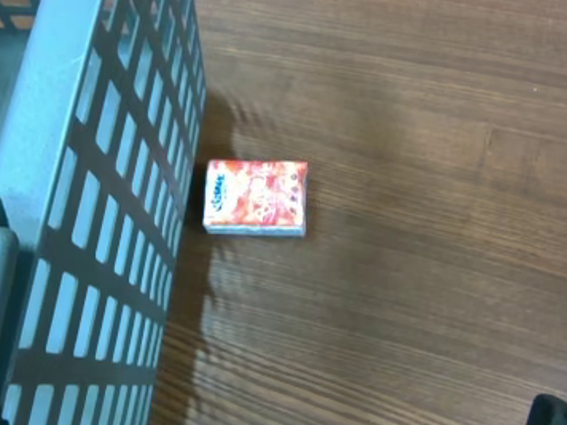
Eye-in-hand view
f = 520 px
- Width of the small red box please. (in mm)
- Approx. 74 millimeters
